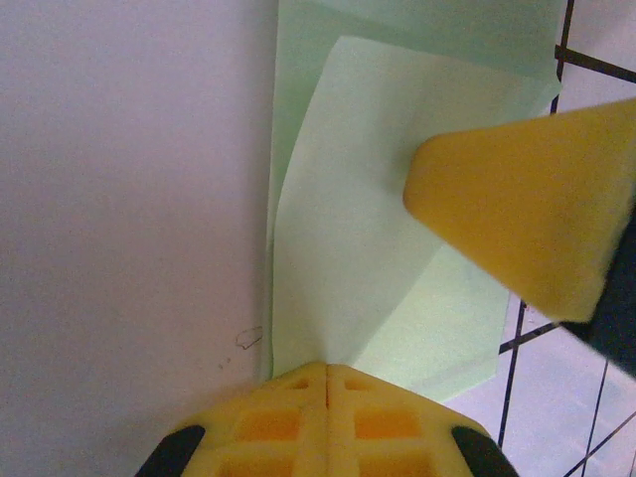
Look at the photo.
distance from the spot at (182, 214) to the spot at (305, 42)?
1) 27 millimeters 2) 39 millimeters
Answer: 2
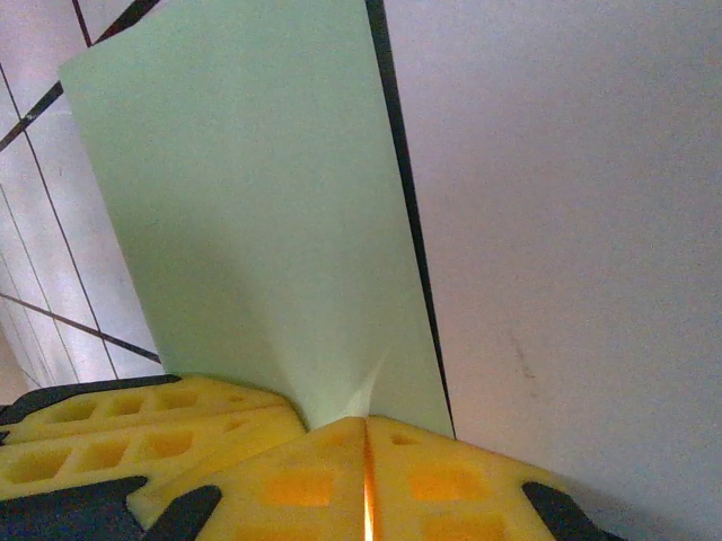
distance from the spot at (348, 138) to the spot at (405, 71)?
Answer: 15 millimeters
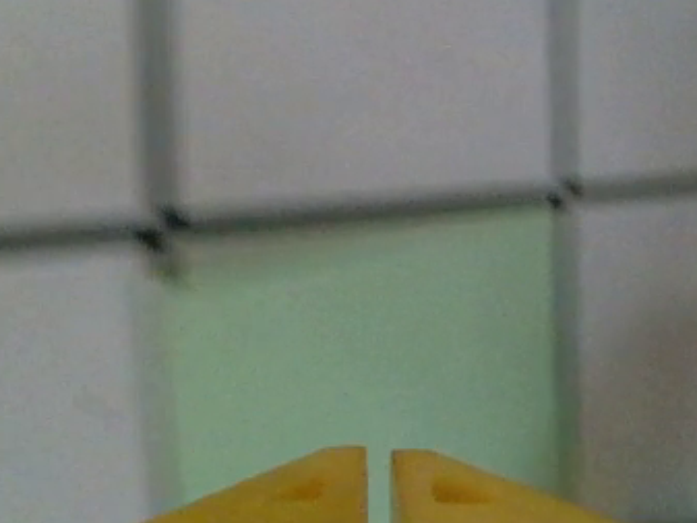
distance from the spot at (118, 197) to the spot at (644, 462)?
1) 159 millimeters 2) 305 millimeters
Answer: 1
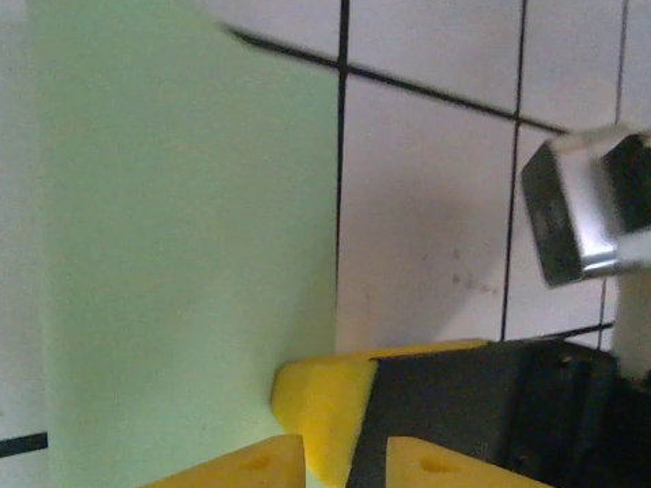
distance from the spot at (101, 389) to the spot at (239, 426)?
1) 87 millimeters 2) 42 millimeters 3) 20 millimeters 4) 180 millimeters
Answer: 2
